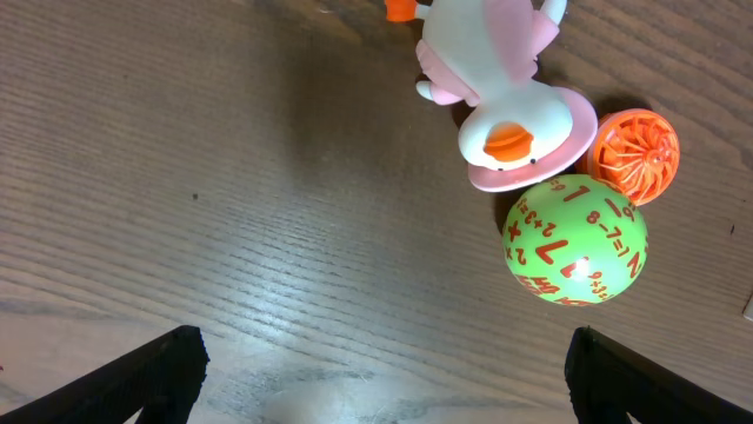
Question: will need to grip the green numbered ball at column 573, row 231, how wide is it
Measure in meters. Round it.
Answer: 0.06 m

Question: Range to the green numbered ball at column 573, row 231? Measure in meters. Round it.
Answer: 0.17 m

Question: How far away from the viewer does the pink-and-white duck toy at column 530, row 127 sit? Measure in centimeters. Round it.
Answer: 17 cm

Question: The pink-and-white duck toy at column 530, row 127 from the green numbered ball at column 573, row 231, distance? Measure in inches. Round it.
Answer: 2 in

